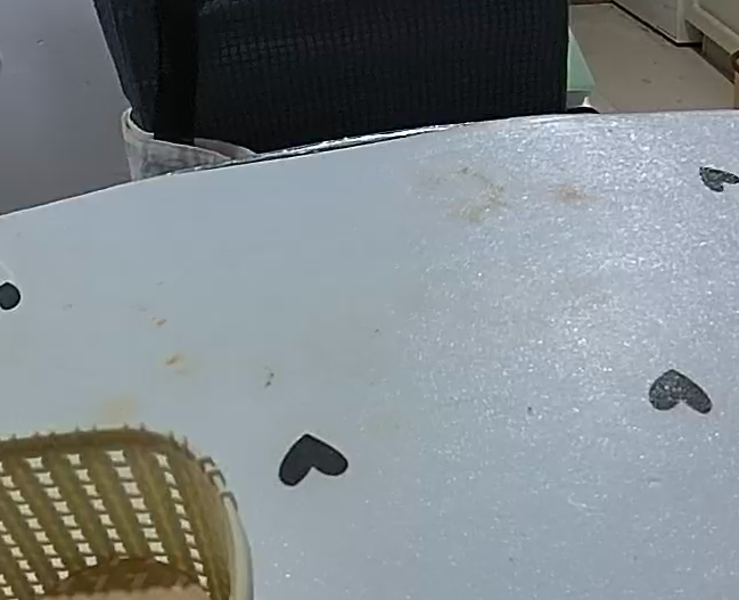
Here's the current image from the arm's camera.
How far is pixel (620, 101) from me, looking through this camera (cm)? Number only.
221.7
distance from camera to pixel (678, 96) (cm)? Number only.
224.4
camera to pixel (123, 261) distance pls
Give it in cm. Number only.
46.2
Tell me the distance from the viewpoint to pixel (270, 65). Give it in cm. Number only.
65.7
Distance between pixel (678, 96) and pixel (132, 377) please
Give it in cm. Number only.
219.6
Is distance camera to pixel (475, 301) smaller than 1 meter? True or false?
true
